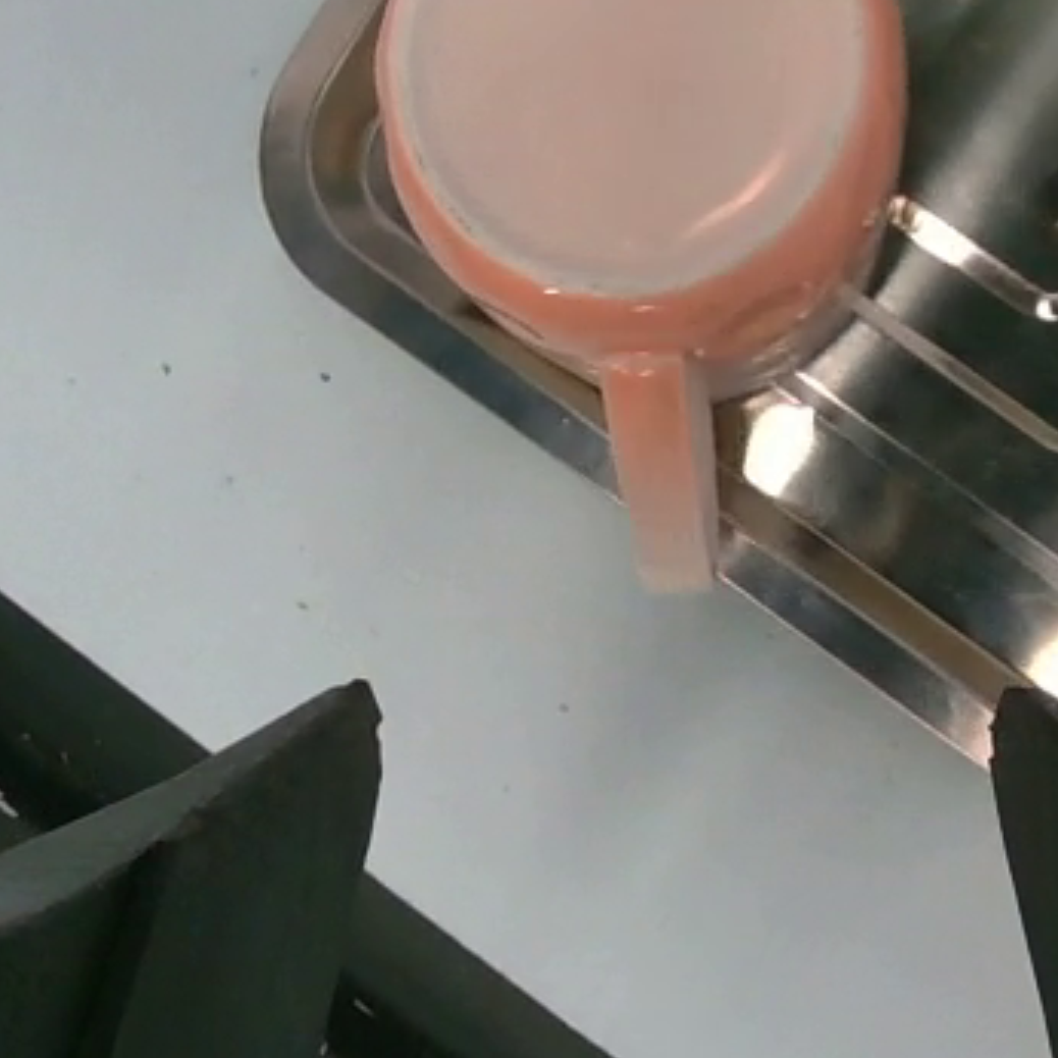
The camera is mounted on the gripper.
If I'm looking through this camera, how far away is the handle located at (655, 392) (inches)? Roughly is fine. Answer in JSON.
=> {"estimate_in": 8}
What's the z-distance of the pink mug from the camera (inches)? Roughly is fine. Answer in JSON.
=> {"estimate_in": 7}
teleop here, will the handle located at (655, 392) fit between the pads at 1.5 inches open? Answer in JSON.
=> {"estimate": true}
